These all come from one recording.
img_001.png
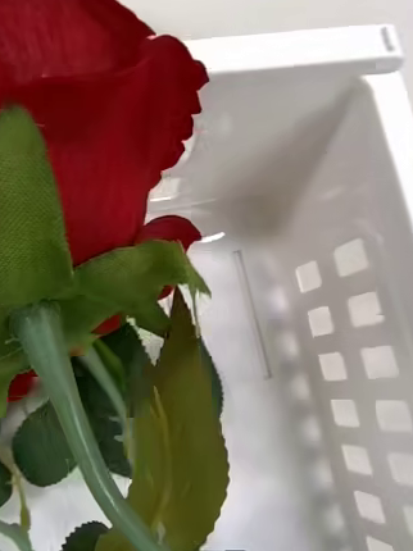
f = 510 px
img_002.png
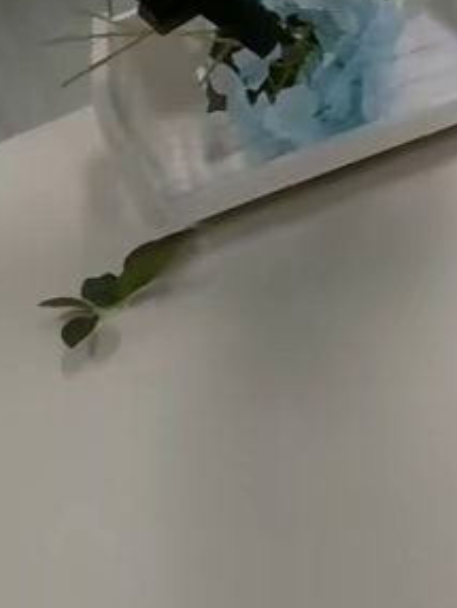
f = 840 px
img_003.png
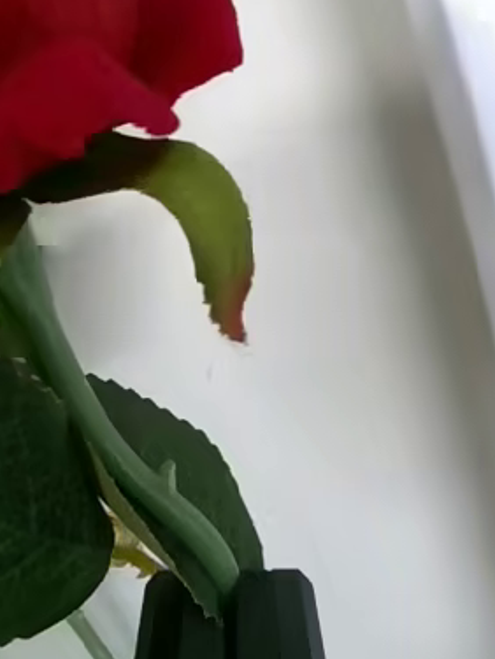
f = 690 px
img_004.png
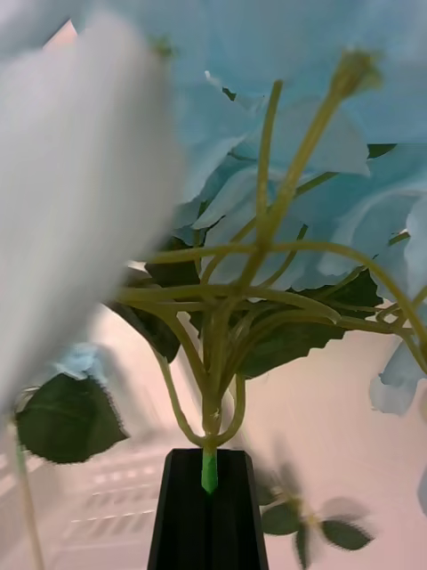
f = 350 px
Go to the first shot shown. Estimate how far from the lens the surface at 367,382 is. 243 mm from the camera.
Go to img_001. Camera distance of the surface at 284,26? The surface at 284,26 sits about 343 mm away.
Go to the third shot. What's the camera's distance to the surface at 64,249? Looks like 223 mm.
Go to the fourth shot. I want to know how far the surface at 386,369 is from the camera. 309 mm.
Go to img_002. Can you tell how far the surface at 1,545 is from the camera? Around 485 mm.
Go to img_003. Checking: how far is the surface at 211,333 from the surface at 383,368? Estimated: 55 mm.
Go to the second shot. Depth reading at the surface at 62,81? 2310 mm or so.
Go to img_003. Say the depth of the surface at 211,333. Depth: 223 mm.
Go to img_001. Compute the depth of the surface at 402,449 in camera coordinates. I'd say 227 mm.
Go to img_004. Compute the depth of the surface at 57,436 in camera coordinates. The camera is 329 mm from the surface at 57,436.
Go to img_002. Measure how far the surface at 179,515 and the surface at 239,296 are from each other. Estimated: 195 mm.
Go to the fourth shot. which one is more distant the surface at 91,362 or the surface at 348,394 The surface at 91,362 is further away.
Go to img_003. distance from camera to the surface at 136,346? Approximately 227 mm.
